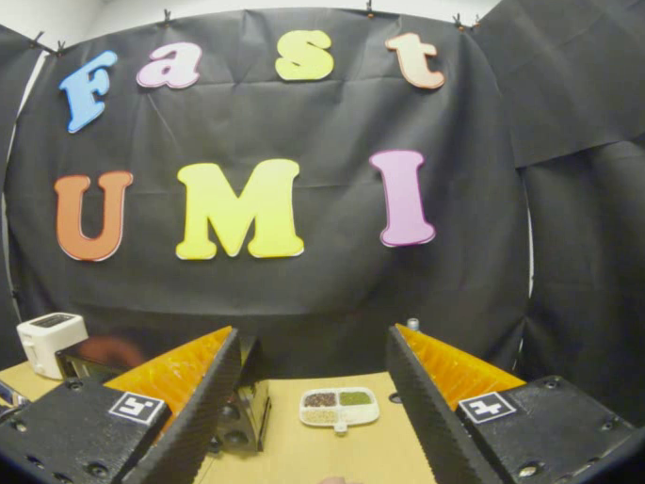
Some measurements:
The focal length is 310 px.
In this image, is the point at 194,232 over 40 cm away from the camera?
yes
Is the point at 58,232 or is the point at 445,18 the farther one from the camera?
point at 445,18
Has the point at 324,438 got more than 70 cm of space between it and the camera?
no
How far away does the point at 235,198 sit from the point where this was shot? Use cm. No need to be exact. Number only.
85
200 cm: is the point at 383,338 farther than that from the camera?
no
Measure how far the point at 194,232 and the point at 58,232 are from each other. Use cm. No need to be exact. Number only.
51
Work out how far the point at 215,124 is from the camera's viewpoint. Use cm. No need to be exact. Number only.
83
